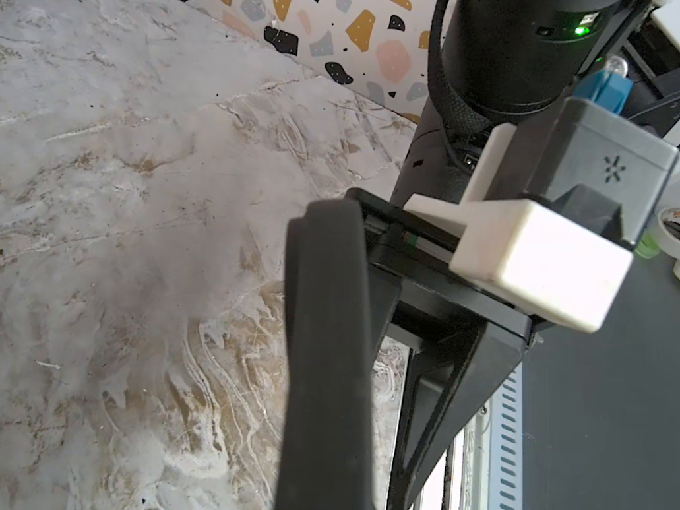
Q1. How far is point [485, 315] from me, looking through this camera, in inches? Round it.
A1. 7 in

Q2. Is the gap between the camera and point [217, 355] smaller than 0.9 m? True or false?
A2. true

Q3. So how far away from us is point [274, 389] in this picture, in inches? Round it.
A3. 16 in

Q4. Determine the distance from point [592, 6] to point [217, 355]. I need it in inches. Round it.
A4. 14 in

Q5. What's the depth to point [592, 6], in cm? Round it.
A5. 16 cm

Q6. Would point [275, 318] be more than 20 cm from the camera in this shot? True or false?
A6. true

